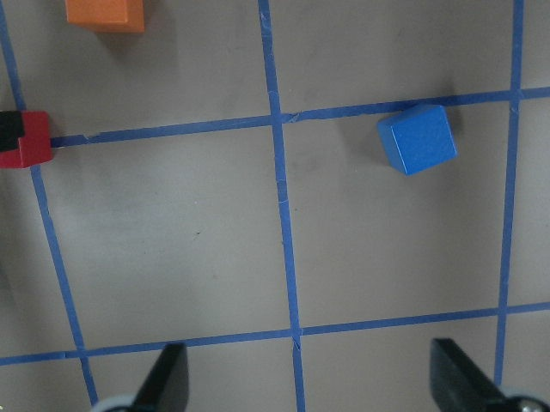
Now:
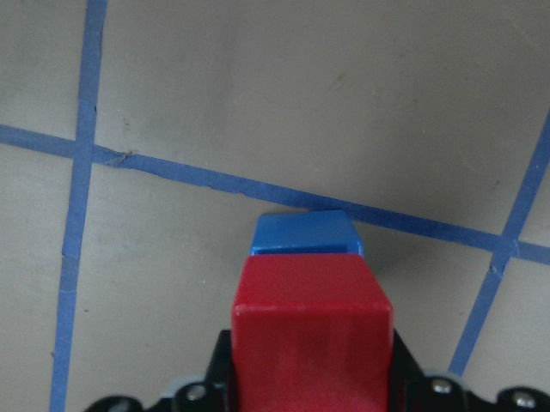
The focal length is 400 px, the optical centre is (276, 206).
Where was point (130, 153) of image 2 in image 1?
[300, 111]
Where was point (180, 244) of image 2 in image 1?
[338, 153]
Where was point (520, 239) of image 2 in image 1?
[521, 88]
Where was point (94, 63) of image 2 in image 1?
[272, 70]
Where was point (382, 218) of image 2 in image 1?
[443, 101]
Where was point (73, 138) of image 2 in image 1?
[269, 113]
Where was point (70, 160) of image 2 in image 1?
[270, 126]
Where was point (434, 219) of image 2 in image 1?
[471, 92]
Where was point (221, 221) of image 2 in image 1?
[357, 132]
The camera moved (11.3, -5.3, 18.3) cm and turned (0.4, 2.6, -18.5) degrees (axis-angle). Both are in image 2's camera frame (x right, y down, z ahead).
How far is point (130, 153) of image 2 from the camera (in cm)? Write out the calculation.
Same point in image 1: (300, 111)
Lens distortion: small
Without the rotation = (300, 111) rotated by (-0.4, -2.6, 18.5) degrees = (310, 124)
Shift in x = 310 − 130 = 180 px
Pixels from centre = 310 − 276 = 34 px
Depth = (focal length × move right − pixels from centre × move ahead) ÷ shift = (400 × 11.3 − 34 × 18.3) ÷ 180 = (4520 − 622.2) ÷ 180 = 3897.8 ÷ 180 = 21.7 cm
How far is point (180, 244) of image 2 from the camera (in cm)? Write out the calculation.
Same point in image 1: (338, 153)
Lens distortion: small
Without the rotation = (338, 153) rotated by (-0.4, -2.6, 18.5) degrees = (333, 175)
Shift in x = 333 − 180 = 153 px
Pixels from centre = 333 − 276 = 57 px
Depth = (focal length × move right − pixels from centre × move ahead) ÷ shift = (400 × 11.3 − 57 × 18.3) ÷ 153 = (4520 − 1043.1) ÷ 153 = 3476.9 ÷ 153 = 22.7 cm
